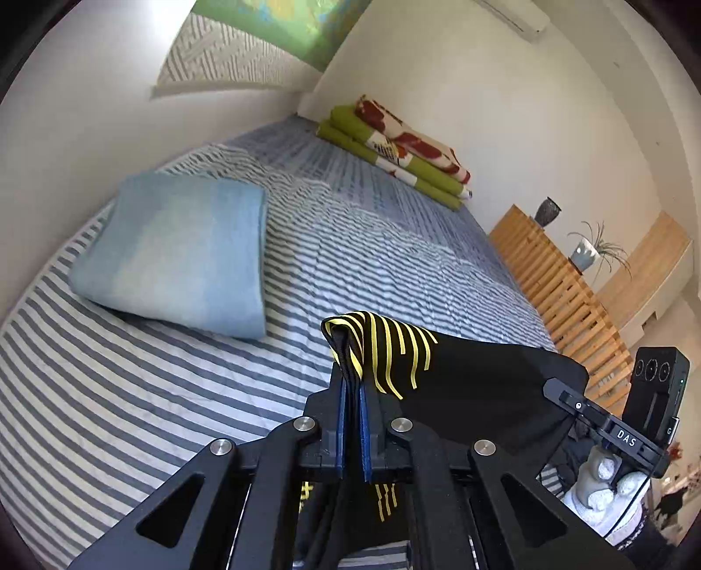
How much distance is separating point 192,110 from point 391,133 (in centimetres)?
95.9

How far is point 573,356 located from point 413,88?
5.455 ft

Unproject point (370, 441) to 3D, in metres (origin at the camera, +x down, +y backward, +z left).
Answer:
(0.039, -0.067, -0.005)

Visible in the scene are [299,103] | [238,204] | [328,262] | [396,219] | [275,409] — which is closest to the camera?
[275,409]

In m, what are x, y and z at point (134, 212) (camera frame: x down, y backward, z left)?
(-0.108, -0.242, 0.271)

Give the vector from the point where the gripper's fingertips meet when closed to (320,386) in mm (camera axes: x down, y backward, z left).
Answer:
(69, -176, 37)

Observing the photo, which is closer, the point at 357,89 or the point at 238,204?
the point at 238,204

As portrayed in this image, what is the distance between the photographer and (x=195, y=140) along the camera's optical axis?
1.832ft

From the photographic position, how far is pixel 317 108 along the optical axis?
1.379 meters

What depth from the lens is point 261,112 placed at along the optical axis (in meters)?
0.865

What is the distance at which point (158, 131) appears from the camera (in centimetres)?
37.2

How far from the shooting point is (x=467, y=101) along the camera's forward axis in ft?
4.190

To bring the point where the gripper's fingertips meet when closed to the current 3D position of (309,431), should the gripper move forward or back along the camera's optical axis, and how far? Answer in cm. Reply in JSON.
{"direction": "back", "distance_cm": 6.0}

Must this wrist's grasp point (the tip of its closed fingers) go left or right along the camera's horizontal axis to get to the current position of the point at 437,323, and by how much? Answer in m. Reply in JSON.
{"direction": "right", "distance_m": 0.169}

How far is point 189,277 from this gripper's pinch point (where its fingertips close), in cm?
20.8

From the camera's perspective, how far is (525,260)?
44.84 inches

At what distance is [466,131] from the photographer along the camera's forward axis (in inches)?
55.70

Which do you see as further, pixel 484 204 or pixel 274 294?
pixel 484 204

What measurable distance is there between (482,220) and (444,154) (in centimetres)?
81.5

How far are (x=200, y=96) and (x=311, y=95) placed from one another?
1.194 metres

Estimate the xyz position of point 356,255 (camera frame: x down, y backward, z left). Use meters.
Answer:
(-0.087, -0.539, -0.010)

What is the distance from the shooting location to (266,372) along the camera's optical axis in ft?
0.934

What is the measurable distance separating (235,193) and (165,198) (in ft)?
0.328

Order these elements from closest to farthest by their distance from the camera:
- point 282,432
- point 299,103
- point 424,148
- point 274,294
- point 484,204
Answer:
point 282,432 → point 274,294 → point 424,148 → point 299,103 → point 484,204

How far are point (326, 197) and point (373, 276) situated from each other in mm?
288

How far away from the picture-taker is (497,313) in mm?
702

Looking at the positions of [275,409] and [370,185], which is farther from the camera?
[370,185]
